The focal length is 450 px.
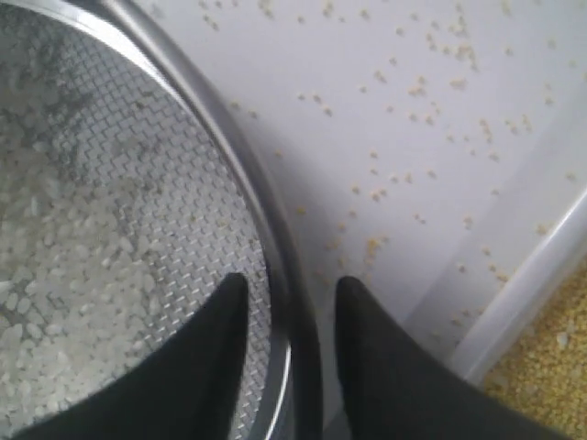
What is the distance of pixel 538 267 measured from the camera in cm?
12.0

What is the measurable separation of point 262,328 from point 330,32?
0.082 m

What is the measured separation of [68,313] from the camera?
0.131 metres

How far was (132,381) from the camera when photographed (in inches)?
2.88

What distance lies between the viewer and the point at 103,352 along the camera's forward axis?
0.432 ft

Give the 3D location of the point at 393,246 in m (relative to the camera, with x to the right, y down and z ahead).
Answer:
(0.028, 0.012, 0.125)

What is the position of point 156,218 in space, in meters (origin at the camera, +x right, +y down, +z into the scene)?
(-0.038, 0.005, 0.127)

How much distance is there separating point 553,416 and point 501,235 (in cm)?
5.2

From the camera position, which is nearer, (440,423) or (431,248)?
(440,423)

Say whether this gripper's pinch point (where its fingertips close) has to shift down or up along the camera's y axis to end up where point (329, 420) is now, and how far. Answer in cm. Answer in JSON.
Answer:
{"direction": "down", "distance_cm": 3.2}

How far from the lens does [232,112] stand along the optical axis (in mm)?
123

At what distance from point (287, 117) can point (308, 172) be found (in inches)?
0.63

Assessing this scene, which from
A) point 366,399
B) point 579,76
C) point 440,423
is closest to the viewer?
point 440,423

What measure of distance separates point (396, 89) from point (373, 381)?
73 mm

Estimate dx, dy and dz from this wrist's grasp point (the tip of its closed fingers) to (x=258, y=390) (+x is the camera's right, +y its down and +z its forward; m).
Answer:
(-0.009, 0.022, 0.009)

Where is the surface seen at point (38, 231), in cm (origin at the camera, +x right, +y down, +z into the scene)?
(-7.1, 0.8, 12.8)

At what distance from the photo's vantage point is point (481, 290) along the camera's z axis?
12.5 centimetres

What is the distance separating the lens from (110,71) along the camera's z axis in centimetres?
12.3

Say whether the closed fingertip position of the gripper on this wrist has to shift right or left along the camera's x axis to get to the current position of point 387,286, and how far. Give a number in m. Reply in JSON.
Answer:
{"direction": "right", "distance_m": 0.027}

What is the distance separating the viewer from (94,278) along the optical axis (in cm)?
12.9

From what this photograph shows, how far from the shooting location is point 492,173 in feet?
0.396

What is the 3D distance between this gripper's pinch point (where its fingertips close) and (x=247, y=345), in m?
0.016

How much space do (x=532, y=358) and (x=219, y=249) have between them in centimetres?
9.0

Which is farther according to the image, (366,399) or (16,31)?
(16,31)

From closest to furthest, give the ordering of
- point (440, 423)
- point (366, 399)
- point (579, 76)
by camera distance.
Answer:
point (440, 423) < point (366, 399) < point (579, 76)

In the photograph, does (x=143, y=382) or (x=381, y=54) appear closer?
(x=143, y=382)
